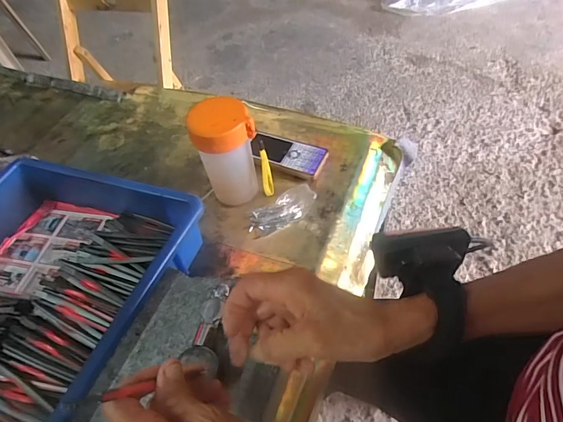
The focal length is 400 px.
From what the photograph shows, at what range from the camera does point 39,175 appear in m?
0.519

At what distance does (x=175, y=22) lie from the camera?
6.343ft

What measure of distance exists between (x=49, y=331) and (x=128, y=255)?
0.106m

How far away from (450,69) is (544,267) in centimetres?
146.3

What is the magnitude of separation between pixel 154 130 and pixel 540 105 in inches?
52.33

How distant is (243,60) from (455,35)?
0.924 metres

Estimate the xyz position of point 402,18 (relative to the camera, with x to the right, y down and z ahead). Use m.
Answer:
(0.559, -0.895, 1.843)

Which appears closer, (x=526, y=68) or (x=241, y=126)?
(x=241, y=126)

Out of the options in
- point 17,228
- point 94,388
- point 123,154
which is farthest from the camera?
point 123,154

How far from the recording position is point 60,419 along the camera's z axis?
1.063 ft

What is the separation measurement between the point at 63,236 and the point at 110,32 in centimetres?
173.2

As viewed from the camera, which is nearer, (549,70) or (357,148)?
(357,148)

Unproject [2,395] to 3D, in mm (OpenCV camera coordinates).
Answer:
(-252, 167, 359)

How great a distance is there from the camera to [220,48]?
5.948ft

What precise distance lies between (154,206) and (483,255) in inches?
34.77

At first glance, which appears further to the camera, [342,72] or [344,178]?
[342,72]

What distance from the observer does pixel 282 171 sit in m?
0.549

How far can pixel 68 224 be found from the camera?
53.0 centimetres

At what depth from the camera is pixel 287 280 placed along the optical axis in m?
0.266

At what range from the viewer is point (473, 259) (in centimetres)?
103.7

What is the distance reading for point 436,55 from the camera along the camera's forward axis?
1.633 meters

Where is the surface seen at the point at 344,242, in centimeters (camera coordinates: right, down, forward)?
(7.6, 3.9, 48.3)

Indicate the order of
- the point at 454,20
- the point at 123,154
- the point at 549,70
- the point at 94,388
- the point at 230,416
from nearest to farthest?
the point at 230,416 < the point at 94,388 < the point at 123,154 < the point at 549,70 < the point at 454,20
